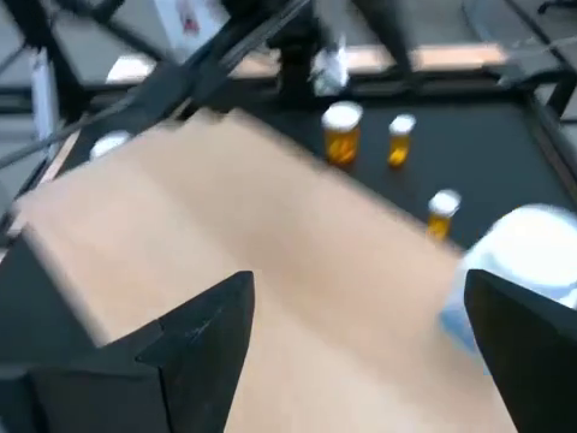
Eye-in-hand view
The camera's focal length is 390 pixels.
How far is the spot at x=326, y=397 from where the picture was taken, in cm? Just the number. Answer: 20.2
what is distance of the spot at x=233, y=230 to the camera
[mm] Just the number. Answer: 283
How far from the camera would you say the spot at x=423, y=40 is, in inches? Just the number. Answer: 96.8
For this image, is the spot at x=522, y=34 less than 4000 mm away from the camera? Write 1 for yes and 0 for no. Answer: 1
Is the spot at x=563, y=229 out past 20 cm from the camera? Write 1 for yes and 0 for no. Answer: 0
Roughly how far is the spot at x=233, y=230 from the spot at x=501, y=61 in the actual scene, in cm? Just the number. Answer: 61.1
